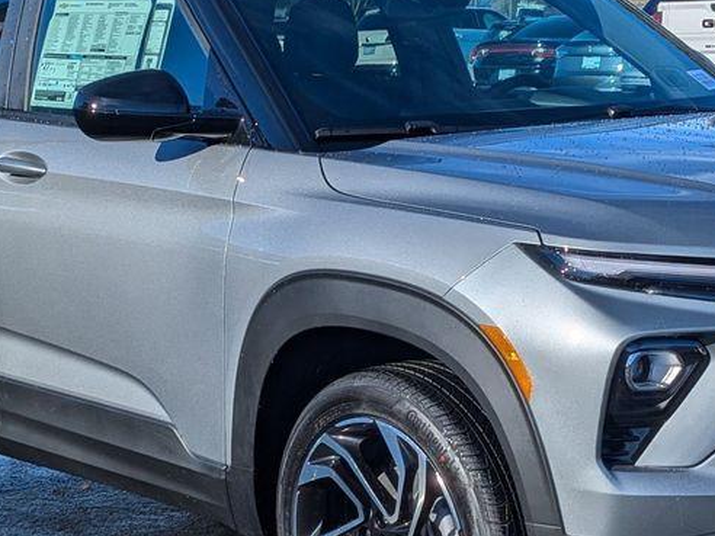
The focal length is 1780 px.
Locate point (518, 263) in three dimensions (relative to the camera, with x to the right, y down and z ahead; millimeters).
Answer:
(308, -8, 3396)

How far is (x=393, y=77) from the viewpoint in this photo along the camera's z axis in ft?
14.4

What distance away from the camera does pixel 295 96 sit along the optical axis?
4.21m

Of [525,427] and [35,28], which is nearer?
[525,427]

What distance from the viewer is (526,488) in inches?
133

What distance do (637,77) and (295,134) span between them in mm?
1180

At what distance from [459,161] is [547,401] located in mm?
725

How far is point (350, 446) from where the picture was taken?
3.79m

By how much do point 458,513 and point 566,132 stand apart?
1.07m

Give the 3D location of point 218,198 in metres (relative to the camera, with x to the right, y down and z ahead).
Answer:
(-0.32, -0.16, 4.13)

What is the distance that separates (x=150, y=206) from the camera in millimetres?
4300

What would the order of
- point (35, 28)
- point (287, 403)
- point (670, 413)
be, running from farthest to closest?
point (35, 28)
point (287, 403)
point (670, 413)

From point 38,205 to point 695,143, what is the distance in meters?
1.71

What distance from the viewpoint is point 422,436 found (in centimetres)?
359

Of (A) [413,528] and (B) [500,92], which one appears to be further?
(B) [500,92]

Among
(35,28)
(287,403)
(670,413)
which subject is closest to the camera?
(670,413)

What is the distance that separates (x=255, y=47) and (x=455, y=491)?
4.31ft

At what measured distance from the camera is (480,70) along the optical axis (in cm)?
457

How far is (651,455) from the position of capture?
3.26 m

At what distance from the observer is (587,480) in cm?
327

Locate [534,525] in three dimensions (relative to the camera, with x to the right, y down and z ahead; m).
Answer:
(0.34, 0.49, 3.38)

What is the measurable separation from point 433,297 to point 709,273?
56 cm
